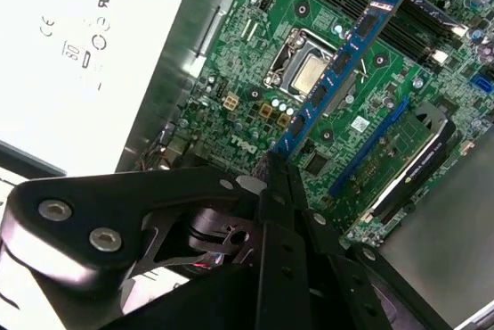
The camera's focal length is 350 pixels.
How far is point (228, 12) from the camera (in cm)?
27.3
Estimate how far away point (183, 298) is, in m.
0.073
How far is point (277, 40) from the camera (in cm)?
28.1
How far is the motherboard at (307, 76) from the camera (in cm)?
30.6
